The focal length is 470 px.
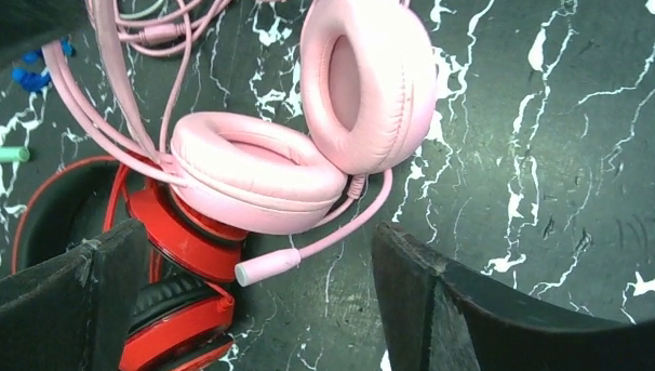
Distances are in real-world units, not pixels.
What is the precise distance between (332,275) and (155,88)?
7.82 inches

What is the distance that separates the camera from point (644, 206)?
306 mm

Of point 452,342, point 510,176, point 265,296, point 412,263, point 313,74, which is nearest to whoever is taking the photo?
point 452,342

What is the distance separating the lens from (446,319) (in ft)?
0.292

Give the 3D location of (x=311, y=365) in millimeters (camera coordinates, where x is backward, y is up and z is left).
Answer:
(-337, -128, 12)

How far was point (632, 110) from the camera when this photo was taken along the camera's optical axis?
0.308 meters

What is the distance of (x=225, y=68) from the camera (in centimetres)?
34.8

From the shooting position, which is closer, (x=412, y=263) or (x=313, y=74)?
(x=412, y=263)

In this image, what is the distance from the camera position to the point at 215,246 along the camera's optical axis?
281 mm

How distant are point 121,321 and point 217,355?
7.10 inches

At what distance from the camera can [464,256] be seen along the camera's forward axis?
0.322 metres

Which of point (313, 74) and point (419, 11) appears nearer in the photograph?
point (313, 74)

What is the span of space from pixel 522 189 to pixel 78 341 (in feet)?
0.941

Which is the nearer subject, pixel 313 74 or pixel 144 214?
pixel 144 214

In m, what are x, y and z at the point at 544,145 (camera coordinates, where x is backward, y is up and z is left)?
(-0.315, 0.026, -0.138)

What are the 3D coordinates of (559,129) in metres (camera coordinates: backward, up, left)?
(-0.314, 0.036, -0.147)

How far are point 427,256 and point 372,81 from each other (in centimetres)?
14.1

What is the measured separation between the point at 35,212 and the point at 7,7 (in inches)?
10.05

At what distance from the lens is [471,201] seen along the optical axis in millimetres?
322

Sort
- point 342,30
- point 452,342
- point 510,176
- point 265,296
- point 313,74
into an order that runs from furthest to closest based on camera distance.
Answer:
point 265,296 → point 510,176 → point 313,74 → point 342,30 → point 452,342

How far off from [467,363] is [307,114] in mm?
236

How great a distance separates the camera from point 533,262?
0.316 meters

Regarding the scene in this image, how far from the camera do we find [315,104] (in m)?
0.296
